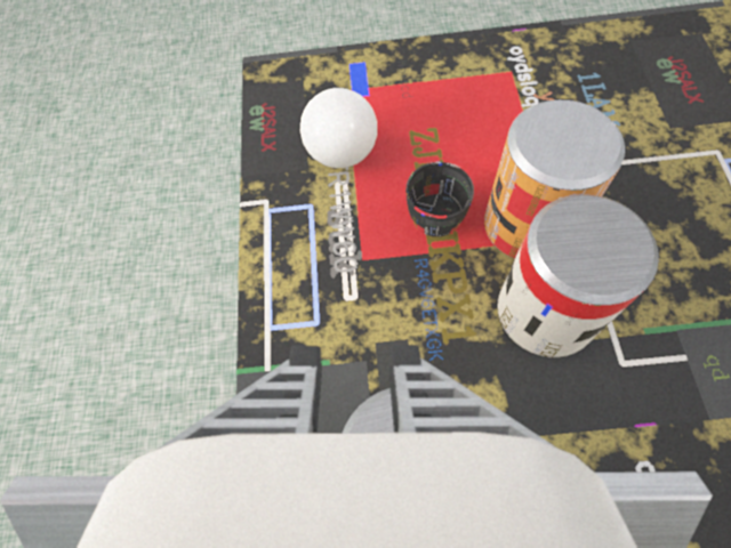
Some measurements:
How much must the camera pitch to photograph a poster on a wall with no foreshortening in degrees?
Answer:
64
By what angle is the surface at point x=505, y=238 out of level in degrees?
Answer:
90
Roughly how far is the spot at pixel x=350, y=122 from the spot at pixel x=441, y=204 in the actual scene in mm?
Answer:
105
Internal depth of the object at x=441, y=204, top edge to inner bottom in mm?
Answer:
37
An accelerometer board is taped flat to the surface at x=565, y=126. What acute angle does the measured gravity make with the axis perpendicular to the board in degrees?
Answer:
0
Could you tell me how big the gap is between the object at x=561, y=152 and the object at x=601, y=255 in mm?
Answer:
4
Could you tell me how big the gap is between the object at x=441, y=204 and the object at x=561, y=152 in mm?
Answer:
14
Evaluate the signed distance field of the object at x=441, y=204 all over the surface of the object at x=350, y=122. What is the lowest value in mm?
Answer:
49
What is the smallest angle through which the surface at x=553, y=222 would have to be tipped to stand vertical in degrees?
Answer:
90
